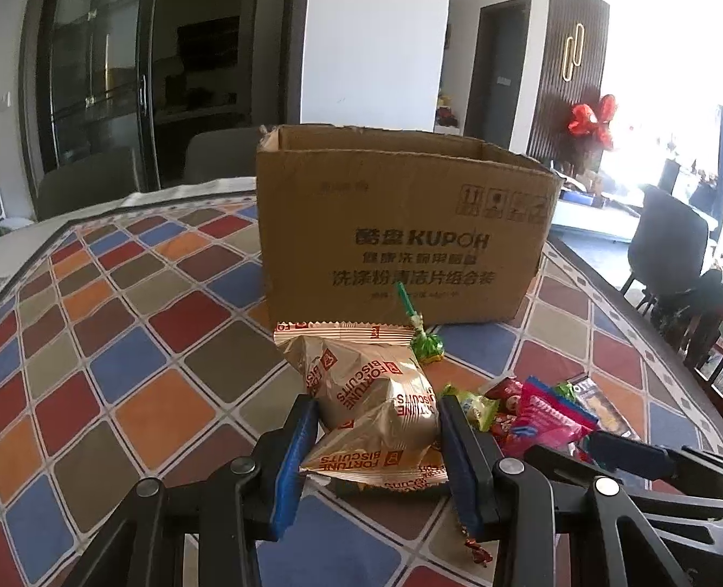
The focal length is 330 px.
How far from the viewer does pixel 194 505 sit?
0.06 meters

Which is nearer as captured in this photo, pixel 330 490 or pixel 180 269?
pixel 330 490

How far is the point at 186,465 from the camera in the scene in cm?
17.2

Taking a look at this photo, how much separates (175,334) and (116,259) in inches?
8.96

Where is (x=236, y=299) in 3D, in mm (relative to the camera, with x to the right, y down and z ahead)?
(-125, 5, 316)

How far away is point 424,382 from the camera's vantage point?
114 millimetres

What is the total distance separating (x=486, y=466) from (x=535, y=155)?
2833 millimetres

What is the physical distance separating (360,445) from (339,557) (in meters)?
0.10

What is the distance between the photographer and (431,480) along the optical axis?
10.8 cm

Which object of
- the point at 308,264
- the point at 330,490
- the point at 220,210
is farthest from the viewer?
the point at 220,210

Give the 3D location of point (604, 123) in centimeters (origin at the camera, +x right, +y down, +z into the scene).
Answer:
(197.9, -147.3, 195.3)

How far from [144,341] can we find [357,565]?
25.5 centimetres

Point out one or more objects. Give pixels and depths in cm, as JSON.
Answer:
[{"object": "checked tablecloth", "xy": [124, 362], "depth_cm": 23.6}]

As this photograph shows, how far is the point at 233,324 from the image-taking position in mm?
287

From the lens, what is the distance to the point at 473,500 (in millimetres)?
67

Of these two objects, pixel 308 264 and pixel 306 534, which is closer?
pixel 306 534

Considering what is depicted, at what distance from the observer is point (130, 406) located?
7.91 inches

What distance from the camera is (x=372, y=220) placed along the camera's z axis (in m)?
0.23
